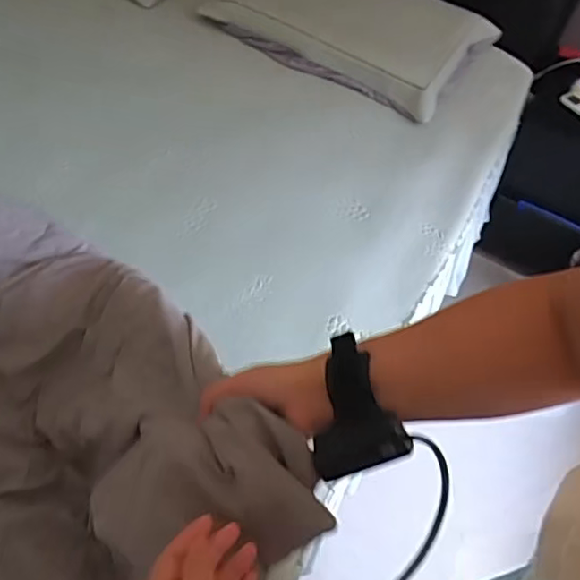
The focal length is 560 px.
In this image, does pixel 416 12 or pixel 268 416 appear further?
pixel 416 12

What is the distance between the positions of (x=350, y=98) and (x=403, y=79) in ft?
0.420

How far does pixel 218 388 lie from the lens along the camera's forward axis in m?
0.496

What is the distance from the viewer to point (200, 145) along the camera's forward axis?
1170mm

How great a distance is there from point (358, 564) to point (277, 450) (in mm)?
814

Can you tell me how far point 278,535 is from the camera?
44.7cm

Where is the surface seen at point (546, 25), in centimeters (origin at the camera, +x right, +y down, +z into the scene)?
(64.6, -66.8, 136.9)

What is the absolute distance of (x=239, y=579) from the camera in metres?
0.413

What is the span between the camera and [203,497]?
453mm

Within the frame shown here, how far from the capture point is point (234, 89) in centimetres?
124.1

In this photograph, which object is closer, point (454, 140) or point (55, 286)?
point (55, 286)

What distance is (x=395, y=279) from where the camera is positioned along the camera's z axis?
1.091m

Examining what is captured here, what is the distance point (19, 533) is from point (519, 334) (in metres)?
0.589

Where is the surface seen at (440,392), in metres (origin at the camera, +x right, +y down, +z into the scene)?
(0.113, 0.074, 0.450)

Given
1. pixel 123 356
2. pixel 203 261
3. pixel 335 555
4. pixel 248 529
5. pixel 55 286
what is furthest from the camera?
pixel 335 555

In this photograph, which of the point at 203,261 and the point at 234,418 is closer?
the point at 234,418

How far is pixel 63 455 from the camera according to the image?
71.4cm

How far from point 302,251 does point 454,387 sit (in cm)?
64.3

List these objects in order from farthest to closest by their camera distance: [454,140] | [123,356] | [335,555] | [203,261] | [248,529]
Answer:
[454,140] → [335,555] → [203,261] → [123,356] → [248,529]

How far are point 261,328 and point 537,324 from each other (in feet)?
2.090

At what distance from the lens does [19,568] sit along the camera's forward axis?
2.164ft

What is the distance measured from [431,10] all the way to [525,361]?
3.886 feet

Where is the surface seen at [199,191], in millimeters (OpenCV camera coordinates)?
(-181, -198, 1086)
